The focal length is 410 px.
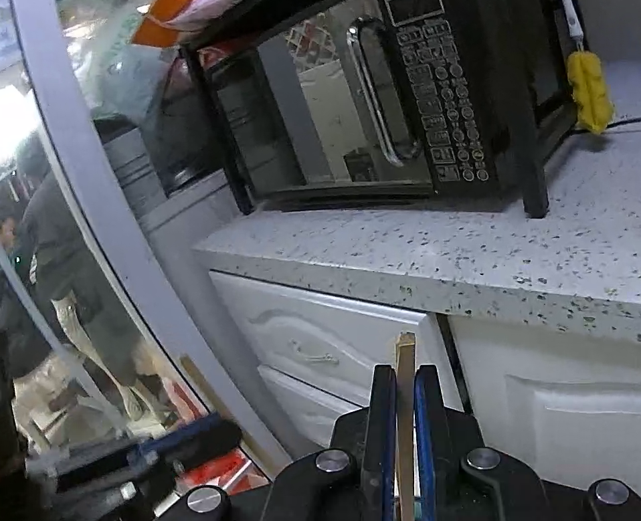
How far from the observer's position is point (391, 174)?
0.453m

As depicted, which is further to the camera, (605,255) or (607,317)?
(605,255)

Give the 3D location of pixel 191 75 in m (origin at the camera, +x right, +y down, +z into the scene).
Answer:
(-0.228, -0.308, 0.624)

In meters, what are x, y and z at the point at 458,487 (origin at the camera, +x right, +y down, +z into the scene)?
(0.025, 0.045, 0.069)

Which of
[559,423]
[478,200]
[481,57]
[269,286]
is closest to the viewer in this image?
[481,57]

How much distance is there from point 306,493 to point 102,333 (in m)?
1.311

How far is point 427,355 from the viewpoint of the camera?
1.313 feet

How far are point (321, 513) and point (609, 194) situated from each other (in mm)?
415

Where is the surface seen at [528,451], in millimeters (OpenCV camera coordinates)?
(243, 233, 414)

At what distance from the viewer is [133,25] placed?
66.9 centimetres

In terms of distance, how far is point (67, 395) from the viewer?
1.558 m

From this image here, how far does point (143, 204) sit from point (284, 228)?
306 millimetres

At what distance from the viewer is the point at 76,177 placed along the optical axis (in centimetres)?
56.7

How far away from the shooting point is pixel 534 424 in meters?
0.381

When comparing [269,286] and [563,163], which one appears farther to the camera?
[269,286]

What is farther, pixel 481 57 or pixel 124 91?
pixel 124 91

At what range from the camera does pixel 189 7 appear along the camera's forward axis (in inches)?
18.27

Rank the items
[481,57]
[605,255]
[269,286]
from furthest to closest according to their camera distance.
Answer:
[269,286], [481,57], [605,255]

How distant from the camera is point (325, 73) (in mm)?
435

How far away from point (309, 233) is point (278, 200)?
0.152 metres

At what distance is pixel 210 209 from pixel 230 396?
1.218ft

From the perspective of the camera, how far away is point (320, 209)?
1.993ft

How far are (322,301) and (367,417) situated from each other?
1.270 ft
